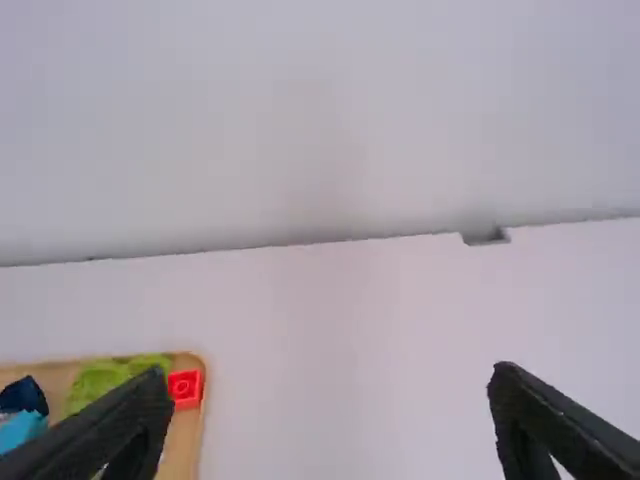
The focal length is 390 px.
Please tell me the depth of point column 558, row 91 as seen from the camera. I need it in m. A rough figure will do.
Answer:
That's 0.46 m.
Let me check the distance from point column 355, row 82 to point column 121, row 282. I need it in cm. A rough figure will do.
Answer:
About 40 cm apart.
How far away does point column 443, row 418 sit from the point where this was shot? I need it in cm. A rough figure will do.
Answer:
I'd say 37 cm.
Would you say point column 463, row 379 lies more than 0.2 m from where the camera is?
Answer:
yes
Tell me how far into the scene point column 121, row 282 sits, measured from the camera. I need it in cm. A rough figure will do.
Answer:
Maybe 52 cm.
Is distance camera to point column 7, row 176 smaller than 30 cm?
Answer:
no
